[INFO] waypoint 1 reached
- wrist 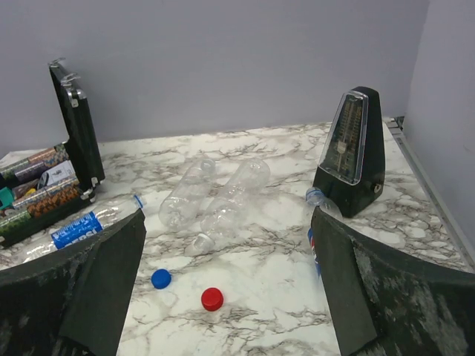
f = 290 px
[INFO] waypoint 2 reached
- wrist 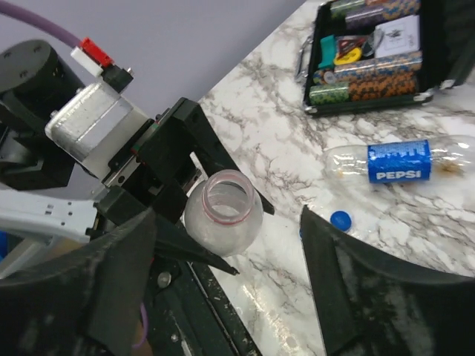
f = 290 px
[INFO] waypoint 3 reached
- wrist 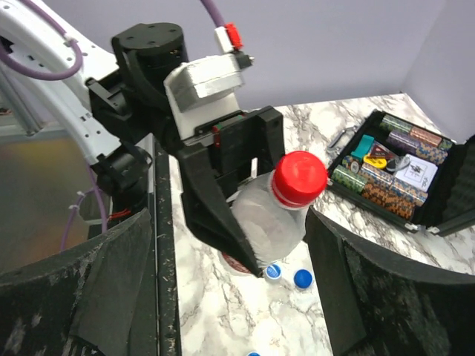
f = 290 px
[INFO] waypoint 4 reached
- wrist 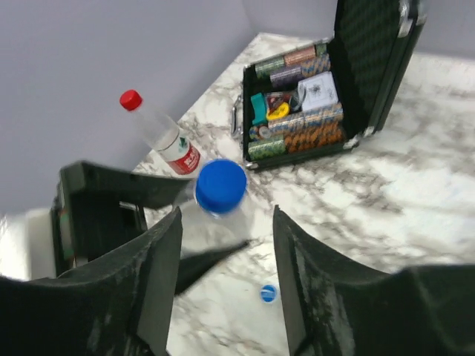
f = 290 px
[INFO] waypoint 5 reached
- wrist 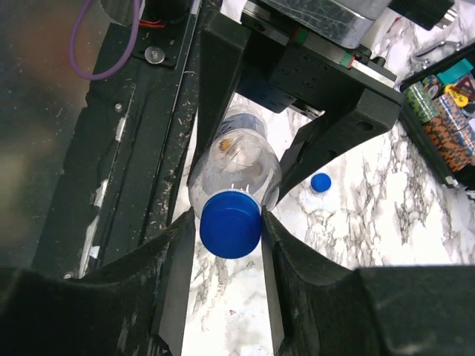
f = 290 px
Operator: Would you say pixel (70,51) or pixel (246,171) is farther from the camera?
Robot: Pixel (70,51)
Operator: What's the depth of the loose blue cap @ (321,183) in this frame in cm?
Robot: 45.9 cm
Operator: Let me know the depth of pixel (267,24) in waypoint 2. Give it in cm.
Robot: 76.2 cm
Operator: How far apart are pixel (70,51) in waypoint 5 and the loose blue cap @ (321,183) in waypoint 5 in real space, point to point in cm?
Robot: 42.2 cm
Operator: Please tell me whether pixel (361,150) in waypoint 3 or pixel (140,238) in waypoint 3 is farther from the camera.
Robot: Pixel (361,150) in waypoint 3
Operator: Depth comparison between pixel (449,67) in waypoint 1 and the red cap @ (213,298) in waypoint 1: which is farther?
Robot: Pixel (449,67) in waypoint 1
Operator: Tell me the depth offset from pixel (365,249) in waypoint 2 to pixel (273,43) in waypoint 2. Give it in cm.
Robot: 62.3 cm
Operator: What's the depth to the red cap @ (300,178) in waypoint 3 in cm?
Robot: 17.0 cm
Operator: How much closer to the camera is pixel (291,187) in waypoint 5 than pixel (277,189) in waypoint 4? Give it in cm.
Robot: 33.7 cm
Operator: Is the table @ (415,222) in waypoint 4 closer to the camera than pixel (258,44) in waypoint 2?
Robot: Yes
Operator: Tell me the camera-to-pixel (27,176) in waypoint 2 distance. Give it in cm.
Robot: 27.4 cm
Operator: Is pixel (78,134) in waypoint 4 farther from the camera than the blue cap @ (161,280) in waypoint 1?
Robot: Yes
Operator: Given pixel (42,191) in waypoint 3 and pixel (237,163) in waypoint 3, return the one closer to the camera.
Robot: Pixel (237,163) in waypoint 3
